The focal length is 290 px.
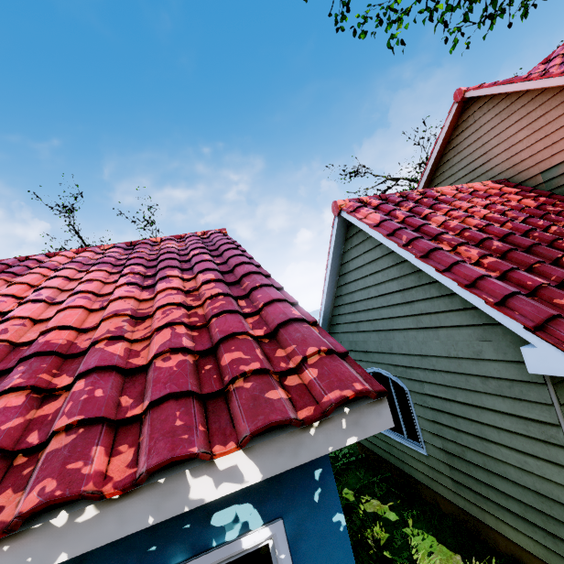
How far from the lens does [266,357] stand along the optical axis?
2.42m

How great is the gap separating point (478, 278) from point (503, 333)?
79 cm

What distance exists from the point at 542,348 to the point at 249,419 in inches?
134

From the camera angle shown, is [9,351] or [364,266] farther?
[364,266]

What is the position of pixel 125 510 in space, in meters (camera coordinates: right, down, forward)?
(-0.81, 1.19, 1.51)

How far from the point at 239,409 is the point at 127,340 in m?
1.55

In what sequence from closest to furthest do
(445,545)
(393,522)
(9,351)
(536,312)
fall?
(9,351)
(536,312)
(445,545)
(393,522)

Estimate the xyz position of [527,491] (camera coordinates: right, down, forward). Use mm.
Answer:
(3353, 2859, 4013)

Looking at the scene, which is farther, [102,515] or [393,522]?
[393,522]

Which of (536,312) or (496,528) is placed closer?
(536,312)

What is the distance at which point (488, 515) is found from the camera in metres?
4.72

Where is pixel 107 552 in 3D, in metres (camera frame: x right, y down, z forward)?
(-1.17, 1.81, 1.95)

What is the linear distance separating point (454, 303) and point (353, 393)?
11.6 ft

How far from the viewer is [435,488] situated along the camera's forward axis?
5.80m

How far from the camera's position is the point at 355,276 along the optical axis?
23.2 ft

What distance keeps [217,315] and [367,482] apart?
22.6 feet

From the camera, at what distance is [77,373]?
2.31 m

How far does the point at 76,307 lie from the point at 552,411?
19.1 ft

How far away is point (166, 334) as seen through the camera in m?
2.70

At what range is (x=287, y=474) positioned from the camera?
7.67 feet

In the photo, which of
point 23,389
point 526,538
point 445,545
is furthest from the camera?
point 445,545

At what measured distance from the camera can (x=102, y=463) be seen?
5.27 ft

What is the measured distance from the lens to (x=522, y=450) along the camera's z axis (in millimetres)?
3964
